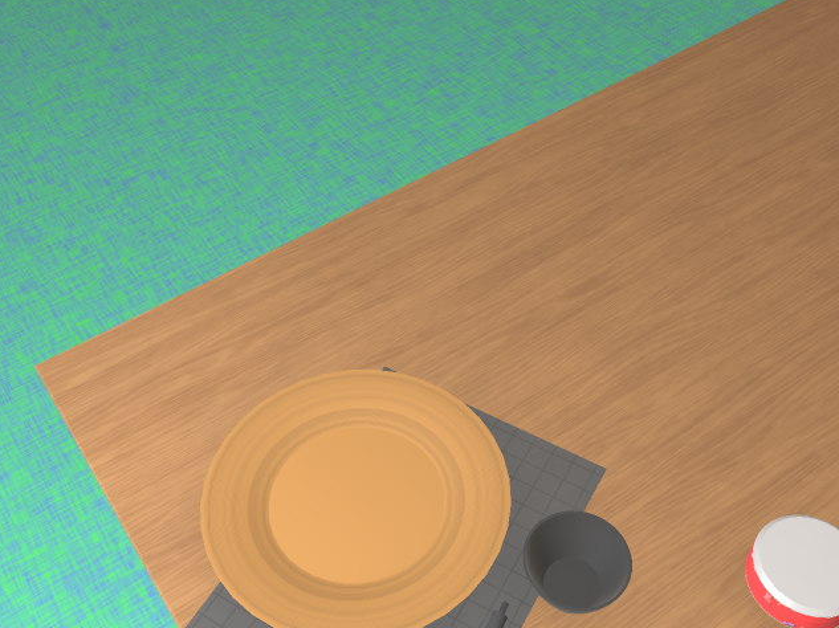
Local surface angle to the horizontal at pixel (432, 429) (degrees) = 15
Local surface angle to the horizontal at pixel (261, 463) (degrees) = 16
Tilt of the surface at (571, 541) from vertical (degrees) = 23
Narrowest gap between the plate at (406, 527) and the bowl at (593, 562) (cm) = 2.7
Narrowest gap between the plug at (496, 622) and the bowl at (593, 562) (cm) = 2.6
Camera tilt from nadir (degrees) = 41
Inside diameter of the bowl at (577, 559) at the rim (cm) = 7.8
